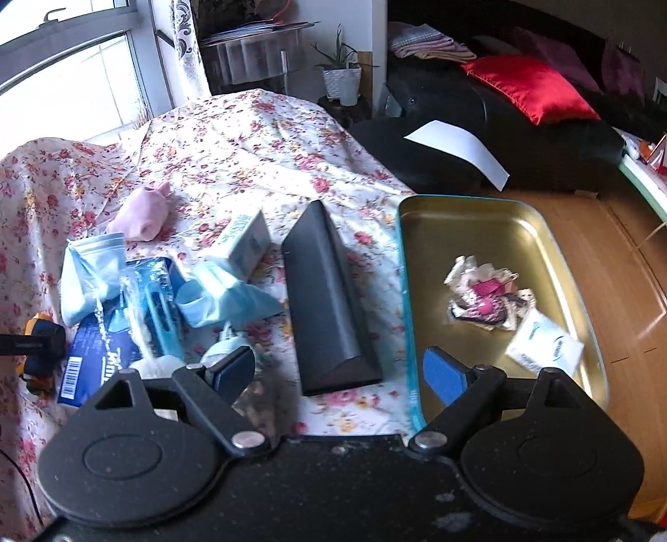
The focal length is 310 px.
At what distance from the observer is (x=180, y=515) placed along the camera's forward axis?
3.3cm

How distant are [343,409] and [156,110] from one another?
1403 mm

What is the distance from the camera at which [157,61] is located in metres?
0.87

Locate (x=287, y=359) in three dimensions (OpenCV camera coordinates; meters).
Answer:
(-0.045, 0.069, 0.247)

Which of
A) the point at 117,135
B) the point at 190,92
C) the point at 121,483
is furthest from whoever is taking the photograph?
the point at 117,135

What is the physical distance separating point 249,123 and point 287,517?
1.891ft

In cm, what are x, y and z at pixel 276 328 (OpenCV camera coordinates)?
(-5.7, 4.7, 26.5)

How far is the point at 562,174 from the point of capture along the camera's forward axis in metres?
0.90

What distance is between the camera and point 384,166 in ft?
1.96

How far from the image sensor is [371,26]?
2.733ft

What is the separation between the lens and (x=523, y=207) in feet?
1.14

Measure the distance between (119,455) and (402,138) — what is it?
29.62 inches

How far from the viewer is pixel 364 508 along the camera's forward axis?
39 mm

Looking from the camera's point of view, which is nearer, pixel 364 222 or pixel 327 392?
pixel 327 392

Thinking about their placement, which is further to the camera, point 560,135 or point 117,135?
point 117,135

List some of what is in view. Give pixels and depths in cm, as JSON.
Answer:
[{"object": "dark grey triangular block", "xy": [329, 300], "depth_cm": 21.7}, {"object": "pink pouch", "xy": [142, 215], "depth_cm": 31.7}, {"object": "white box", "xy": [246, 242], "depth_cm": 28.1}, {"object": "crumpled packet", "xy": [488, 296], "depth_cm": 27.0}, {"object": "white sachet", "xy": [542, 348], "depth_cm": 23.0}, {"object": "gold tray", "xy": [480, 217], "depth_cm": 37.2}]

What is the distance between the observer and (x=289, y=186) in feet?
1.30

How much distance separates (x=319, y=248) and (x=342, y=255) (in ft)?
0.07
